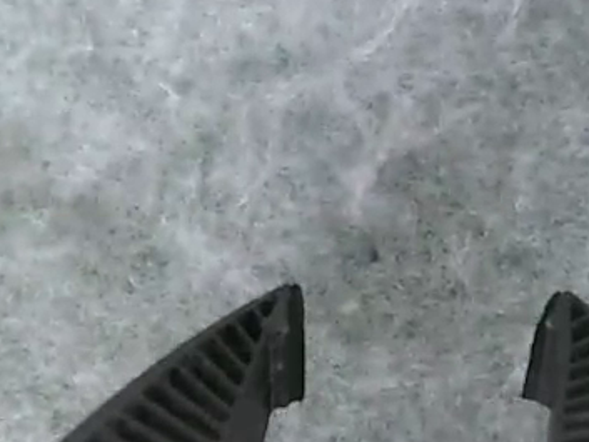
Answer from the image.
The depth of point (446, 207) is 152 millimetres.
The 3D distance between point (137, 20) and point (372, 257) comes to 66 millimetres.
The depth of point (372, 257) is 153 millimetres.
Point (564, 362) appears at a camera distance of 110 millimetres.
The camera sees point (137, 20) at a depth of 150 millimetres.
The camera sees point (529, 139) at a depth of 151 millimetres.
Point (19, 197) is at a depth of 152 millimetres.
